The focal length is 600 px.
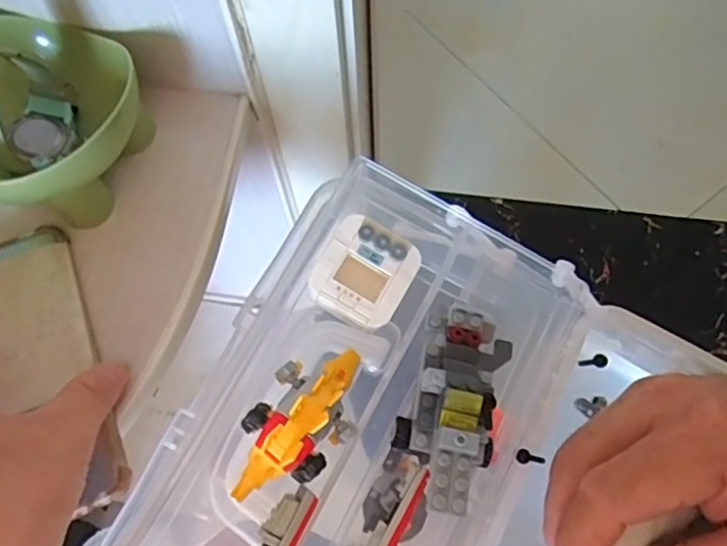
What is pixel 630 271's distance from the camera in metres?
0.942

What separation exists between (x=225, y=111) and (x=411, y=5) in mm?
805

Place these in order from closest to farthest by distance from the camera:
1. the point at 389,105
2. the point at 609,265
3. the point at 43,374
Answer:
the point at 43,374, the point at 609,265, the point at 389,105

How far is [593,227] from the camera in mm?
956

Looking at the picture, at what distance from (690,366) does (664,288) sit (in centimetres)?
65.2

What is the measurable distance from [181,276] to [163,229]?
36 mm

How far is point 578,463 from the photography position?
0.258m

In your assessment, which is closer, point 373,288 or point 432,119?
point 373,288

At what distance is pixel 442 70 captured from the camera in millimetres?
1021

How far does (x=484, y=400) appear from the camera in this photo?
25.4cm

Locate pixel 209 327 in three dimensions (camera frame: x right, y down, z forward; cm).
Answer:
(-20.7, 7.3, 80.9)

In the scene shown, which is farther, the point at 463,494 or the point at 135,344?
the point at 135,344

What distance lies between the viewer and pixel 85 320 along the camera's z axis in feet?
1.145

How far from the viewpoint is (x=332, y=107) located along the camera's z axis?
0.417m

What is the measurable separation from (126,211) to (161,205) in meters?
0.022

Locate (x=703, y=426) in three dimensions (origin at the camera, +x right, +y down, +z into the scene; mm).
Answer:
(127, 57, 226)

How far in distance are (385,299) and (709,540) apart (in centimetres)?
15.5

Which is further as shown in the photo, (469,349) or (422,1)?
(422,1)

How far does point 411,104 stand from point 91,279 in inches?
31.33

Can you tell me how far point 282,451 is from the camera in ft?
0.768

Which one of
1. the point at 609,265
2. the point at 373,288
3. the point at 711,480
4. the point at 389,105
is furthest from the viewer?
the point at 389,105

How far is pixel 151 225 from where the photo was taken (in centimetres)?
38.6

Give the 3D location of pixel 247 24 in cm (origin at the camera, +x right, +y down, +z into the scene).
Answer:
(-6.8, -14.5, 35.4)
